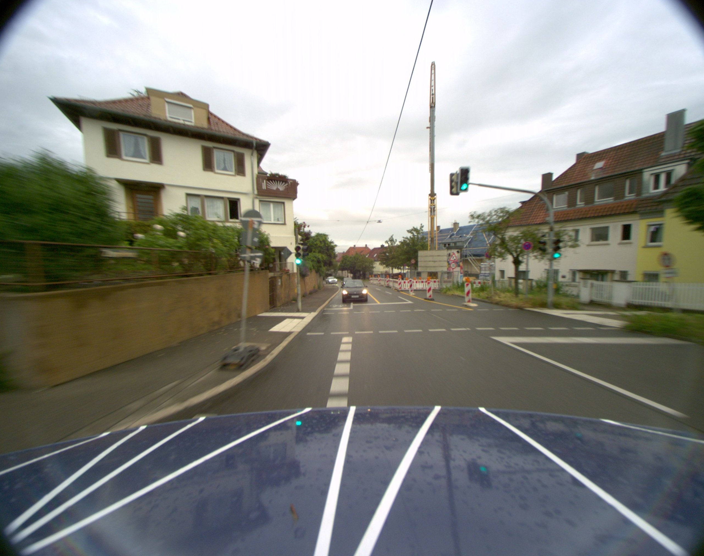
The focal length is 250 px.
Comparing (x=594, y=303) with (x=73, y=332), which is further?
(x=594, y=303)

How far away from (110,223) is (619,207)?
2528 cm

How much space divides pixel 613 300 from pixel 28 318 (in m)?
18.4

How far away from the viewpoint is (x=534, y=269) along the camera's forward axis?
20784 millimetres

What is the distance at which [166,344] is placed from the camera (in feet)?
17.5

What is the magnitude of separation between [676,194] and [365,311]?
1582 cm

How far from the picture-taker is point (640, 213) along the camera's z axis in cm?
1534

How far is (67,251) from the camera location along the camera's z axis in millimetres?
3819

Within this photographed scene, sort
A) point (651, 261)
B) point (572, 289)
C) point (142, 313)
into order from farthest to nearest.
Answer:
point (572, 289), point (651, 261), point (142, 313)

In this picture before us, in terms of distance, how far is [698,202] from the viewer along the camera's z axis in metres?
5.82

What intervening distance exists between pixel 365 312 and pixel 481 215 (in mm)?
7973

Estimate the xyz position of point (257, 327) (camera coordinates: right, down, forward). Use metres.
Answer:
(-3.20, 1.66, 8.49)

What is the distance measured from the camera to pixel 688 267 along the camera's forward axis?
11.8 meters

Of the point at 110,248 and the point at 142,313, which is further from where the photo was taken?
the point at 142,313

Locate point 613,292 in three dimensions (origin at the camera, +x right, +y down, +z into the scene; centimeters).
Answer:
(1224, 67, 1168)

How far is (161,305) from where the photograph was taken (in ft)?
17.1

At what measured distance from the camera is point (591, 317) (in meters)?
9.43

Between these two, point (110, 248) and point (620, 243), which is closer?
point (110, 248)

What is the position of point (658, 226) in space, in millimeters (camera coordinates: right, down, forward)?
(18456, -3091, 15019)

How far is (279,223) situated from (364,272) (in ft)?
187

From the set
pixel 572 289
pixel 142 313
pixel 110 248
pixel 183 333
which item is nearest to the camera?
pixel 110 248

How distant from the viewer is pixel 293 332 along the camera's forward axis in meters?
7.89

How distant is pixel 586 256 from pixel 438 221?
14.3 meters
